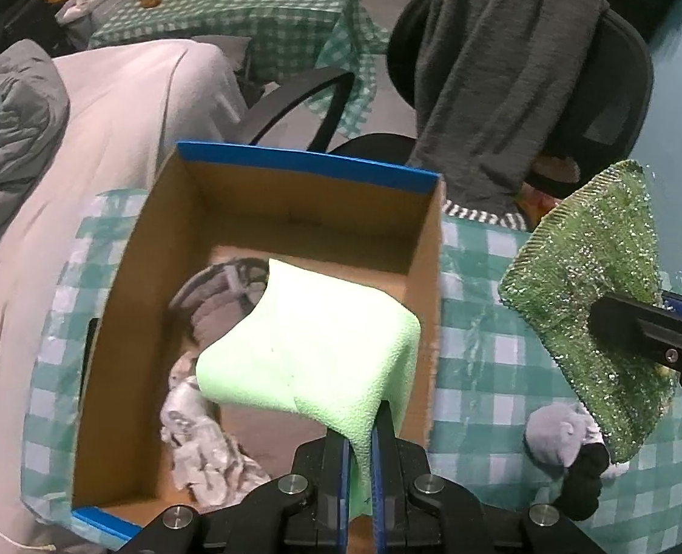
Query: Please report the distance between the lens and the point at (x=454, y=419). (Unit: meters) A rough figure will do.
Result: Roughly 0.31 meters from the viewpoint.
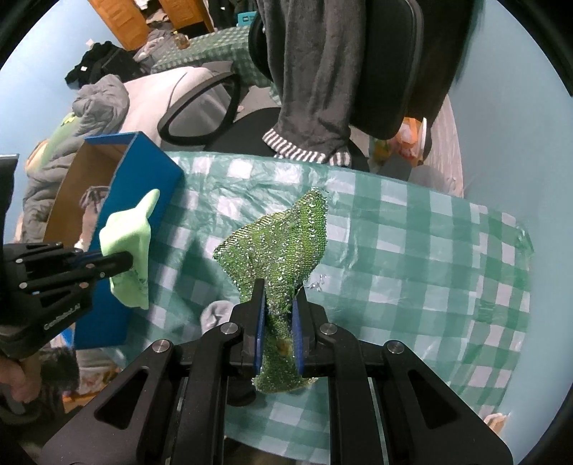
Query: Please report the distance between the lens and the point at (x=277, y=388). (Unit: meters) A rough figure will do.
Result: Roughly 0.10 meters from the viewpoint.
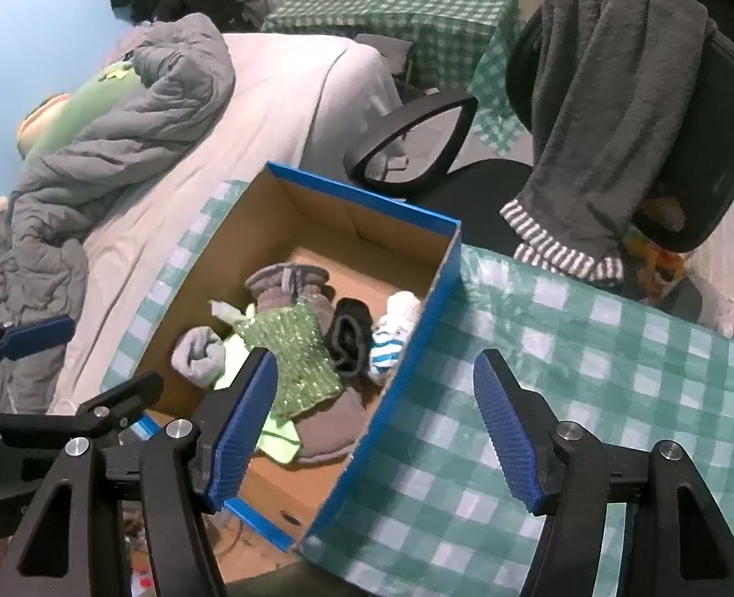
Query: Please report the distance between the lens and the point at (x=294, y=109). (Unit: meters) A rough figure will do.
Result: Roughly 0.92 meters from the viewpoint.
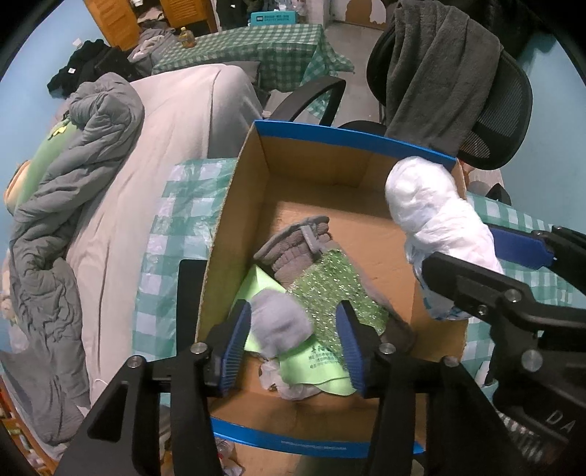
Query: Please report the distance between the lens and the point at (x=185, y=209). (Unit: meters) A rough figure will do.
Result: Roughly 0.30 meters from the viewpoint.
